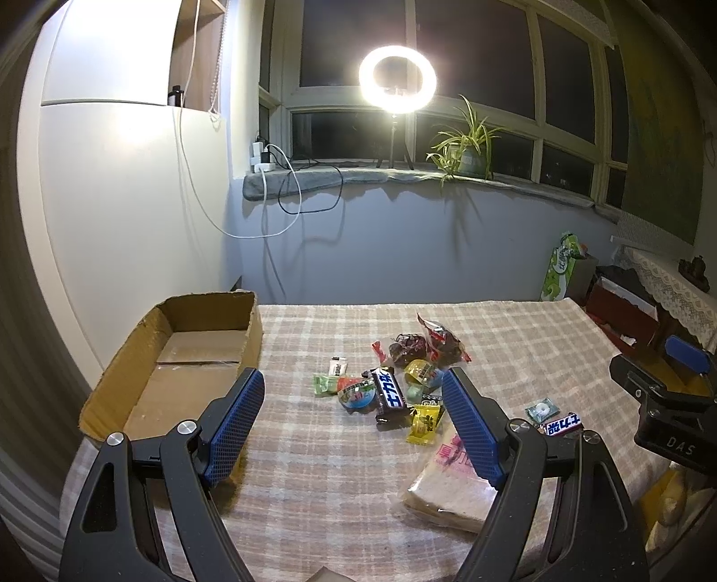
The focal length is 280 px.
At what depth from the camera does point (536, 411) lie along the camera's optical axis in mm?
246

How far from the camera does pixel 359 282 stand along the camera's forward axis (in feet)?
2.940

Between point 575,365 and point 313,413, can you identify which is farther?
point 575,365

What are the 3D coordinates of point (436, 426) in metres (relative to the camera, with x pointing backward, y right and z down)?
(-0.248, 0.084, 0.132)

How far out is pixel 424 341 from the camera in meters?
0.333

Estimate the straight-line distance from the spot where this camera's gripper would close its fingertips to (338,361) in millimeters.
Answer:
213

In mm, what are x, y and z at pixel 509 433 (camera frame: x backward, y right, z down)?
(-68, 49, 43)

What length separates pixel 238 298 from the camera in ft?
1.206

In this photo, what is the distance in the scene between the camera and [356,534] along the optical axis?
15.6 cm

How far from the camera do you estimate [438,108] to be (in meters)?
1.230

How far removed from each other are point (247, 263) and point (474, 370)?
760 mm

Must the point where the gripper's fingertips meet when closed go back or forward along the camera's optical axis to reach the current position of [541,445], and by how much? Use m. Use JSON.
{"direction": "back", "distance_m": 0.071}

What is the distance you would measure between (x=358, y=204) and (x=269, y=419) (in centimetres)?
66.2

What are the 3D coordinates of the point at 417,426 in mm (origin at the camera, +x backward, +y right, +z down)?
(-240, 62, 125)

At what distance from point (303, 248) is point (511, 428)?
2.681 ft

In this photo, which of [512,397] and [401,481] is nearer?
[401,481]

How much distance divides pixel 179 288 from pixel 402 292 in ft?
2.225

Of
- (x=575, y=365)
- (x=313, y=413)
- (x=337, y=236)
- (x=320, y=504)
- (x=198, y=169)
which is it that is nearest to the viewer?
(x=320, y=504)

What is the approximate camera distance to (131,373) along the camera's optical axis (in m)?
0.250

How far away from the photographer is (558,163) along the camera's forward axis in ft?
4.374

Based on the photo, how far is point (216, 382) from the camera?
295 mm

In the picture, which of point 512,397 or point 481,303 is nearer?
point 512,397

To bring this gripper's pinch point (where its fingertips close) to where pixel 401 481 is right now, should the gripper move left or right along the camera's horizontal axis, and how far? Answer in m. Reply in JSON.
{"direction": "right", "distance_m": 0.042}

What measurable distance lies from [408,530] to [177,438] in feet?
0.645

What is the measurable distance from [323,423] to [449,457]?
0.429ft

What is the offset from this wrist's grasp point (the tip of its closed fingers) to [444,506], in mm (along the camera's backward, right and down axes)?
(-15, 65, 113)

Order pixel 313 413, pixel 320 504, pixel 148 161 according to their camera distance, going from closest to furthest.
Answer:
1. pixel 320 504
2. pixel 313 413
3. pixel 148 161
